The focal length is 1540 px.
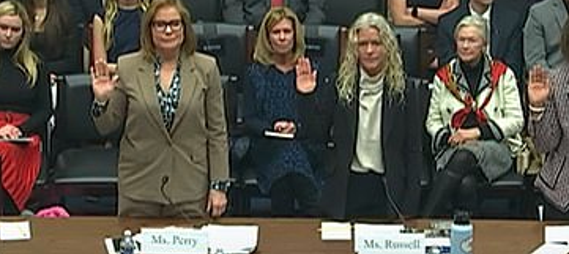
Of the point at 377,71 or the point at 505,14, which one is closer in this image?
the point at 377,71

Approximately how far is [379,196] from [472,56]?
0.85 meters

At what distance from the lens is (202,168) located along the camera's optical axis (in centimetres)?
585

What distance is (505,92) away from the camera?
685 cm

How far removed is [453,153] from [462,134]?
97 millimetres

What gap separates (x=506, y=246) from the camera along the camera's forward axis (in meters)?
5.15

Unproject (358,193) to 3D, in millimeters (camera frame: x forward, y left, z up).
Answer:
(6410, -307, -275)

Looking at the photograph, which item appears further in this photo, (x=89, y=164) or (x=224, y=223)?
(x=89, y=164)

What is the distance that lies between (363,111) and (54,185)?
1509 millimetres

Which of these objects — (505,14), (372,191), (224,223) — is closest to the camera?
(224,223)

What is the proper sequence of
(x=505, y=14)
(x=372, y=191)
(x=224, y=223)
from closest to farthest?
(x=224, y=223) → (x=372, y=191) → (x=505, y=14)

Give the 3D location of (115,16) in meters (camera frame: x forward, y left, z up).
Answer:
(7.66, 0.84, 0.55)

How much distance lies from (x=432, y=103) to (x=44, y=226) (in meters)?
2.20

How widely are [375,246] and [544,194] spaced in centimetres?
122

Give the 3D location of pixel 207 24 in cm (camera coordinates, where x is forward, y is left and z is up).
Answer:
(784, 39, 52)

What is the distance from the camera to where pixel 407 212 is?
6331 mm

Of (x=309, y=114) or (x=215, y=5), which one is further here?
(x=215, y=5)

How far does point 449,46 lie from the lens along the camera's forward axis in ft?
24.9

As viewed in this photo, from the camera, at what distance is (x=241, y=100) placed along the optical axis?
7087 mm

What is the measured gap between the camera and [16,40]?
6783 millimetres

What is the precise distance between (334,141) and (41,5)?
6.90 ft

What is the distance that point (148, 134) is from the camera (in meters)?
5.79

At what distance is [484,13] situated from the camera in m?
7.75
